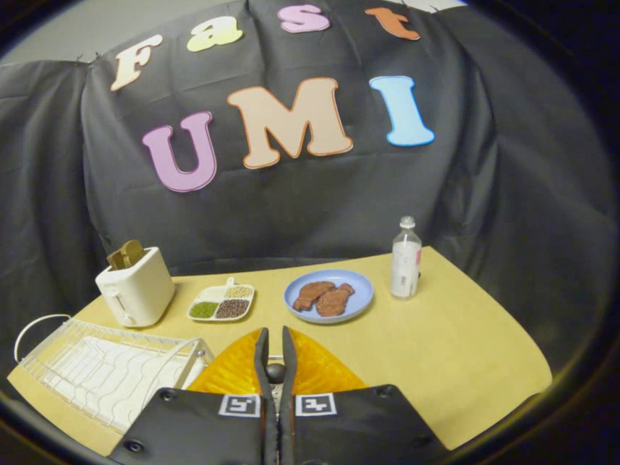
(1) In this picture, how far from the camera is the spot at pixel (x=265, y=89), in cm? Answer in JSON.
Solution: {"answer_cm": 68.2}
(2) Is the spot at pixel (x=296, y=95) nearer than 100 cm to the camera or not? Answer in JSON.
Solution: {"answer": true}
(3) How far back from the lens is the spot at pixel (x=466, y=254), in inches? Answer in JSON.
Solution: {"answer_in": 30.7}
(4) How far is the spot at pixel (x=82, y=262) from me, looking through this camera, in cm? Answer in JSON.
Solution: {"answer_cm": 68.4}
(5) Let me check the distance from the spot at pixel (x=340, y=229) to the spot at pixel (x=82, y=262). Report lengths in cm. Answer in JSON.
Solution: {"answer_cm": 112.5}
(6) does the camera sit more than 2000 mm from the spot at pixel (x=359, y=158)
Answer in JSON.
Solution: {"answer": false}
